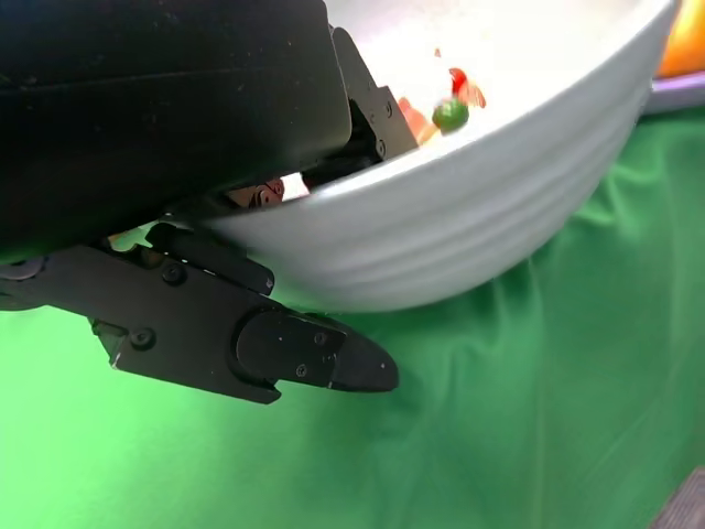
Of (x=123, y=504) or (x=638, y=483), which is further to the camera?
(x=123, y=504)

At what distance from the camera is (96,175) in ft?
0.23

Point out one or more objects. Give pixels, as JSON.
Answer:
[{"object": "bowl", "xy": [495, 209]}]

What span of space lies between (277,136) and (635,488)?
144mm

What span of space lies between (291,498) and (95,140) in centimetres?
13.1

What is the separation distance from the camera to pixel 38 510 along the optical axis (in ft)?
0.57

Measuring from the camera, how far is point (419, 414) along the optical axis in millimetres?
157

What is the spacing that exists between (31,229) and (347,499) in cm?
12.4

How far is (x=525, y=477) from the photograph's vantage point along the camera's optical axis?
5.41 inches

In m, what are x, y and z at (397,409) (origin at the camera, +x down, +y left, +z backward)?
(0.053, -0.014, -0.160)

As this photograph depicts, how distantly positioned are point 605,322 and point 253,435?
142mm

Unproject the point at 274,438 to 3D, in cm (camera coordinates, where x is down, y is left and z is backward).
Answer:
(6.6, 3.3, -16.5)

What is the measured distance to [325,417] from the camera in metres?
0.17

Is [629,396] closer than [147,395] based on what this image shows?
Yes

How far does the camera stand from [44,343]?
0.24 metres

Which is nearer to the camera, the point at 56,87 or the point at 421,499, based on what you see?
the point at 56,87

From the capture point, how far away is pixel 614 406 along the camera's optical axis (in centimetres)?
14.5

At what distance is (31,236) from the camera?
0.07m
